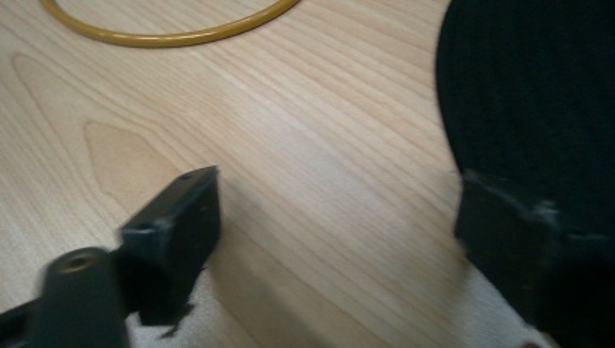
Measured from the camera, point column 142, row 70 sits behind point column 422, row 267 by 1.6 inches.
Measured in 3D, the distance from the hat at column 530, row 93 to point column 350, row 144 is 2.7 inches.
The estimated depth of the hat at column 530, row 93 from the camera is 4.5 inches.
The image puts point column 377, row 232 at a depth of 4.2 inches.
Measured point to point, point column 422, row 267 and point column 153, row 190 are 3.8 inches apart.
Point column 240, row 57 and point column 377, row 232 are 3.9 inches apart.
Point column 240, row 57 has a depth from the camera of 5.7 inches.
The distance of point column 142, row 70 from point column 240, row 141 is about 2.4 inches.
